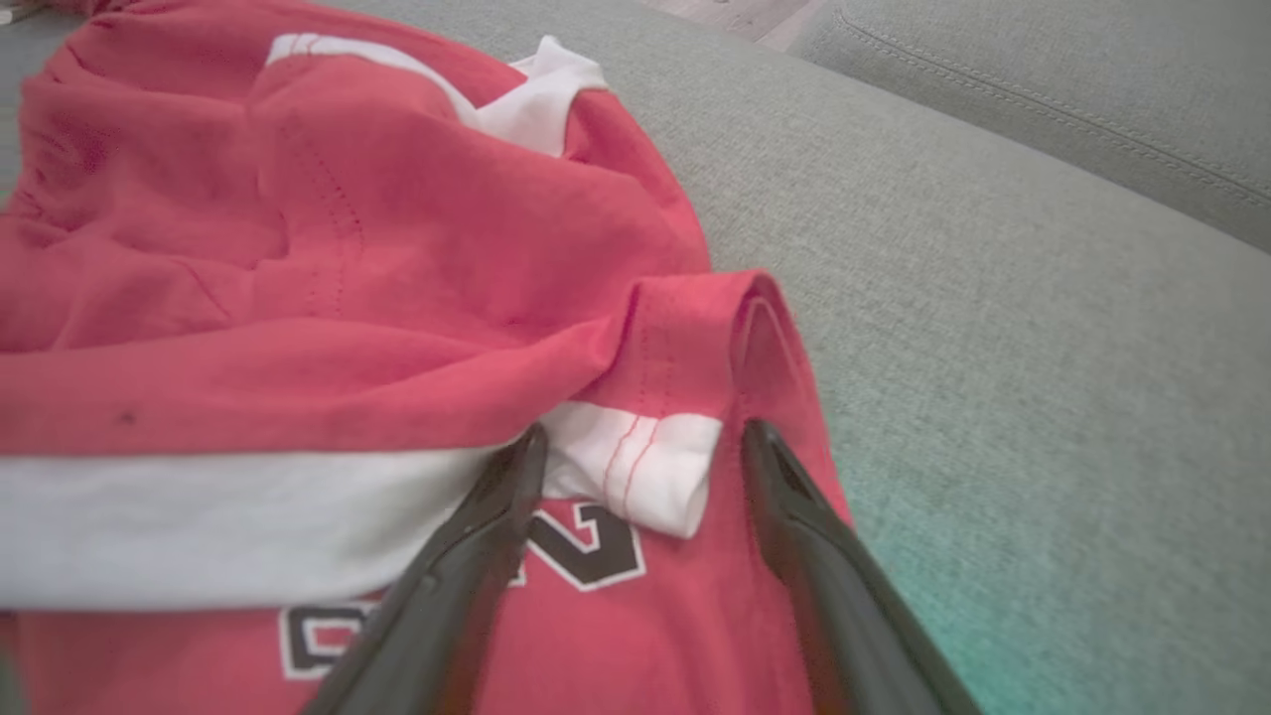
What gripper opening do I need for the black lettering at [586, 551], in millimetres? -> 17 mm
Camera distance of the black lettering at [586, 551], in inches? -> 3.5 in
